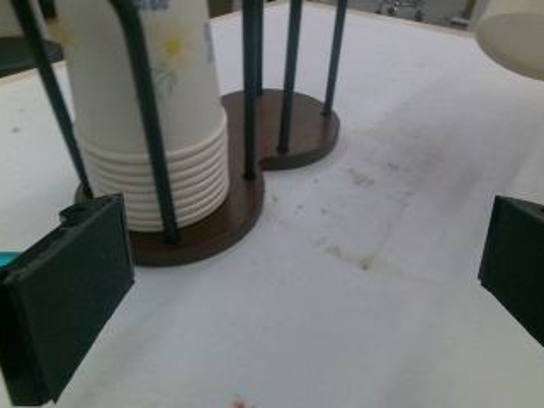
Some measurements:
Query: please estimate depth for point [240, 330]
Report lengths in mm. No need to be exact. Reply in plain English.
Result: Somewhere near 159 mm.
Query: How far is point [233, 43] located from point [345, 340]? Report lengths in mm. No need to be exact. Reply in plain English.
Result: Estimated: 401 mm.
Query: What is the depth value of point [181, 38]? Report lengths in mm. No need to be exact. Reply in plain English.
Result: About 141 mm from the camera.
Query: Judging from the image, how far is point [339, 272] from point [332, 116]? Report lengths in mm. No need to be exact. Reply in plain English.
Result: Straight line: 148 mm.
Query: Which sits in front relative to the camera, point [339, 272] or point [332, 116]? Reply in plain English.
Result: It looks like point [339, 272] is nearer.
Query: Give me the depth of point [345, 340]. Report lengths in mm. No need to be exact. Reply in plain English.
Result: Looks like 157 mm.
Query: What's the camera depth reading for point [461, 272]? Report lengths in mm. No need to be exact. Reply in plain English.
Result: Depth: 188 mm.
